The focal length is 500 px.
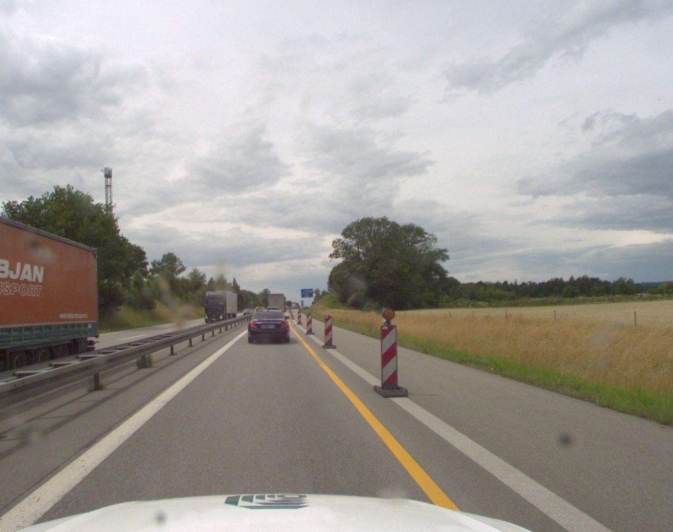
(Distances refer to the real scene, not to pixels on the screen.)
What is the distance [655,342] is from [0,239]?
19.1 metres

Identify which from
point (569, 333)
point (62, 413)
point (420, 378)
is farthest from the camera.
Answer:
point (569, 333)

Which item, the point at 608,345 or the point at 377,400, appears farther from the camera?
the point at 608,345

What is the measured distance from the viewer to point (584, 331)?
2146 cm

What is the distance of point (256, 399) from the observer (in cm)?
808

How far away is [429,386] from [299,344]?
11127 mm

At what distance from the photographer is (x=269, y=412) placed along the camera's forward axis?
23.4ft

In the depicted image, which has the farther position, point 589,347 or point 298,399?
point 589,347

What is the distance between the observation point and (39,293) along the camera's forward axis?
1261cm

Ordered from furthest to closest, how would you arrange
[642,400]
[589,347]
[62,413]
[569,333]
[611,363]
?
[569,333], [589,347], [611,363], [642,400], [62,413]

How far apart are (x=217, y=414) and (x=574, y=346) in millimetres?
14218

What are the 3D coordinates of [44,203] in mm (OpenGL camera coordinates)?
(-27869, 5939, -44391)

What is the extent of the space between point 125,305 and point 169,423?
6056 centimetres

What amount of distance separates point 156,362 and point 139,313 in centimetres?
5209

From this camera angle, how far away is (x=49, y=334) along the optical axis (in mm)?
13033

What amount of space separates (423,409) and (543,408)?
1666mm

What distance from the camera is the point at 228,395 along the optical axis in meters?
8.46

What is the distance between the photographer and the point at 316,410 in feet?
24.1

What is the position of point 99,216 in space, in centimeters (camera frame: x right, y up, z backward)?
(-2312, 482, -4604)

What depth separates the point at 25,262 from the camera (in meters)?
11.9

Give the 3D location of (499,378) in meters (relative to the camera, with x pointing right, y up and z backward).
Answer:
(3.23, -2.30, -10.76)

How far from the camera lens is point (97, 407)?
762 centimetres

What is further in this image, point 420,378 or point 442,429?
point 420,378
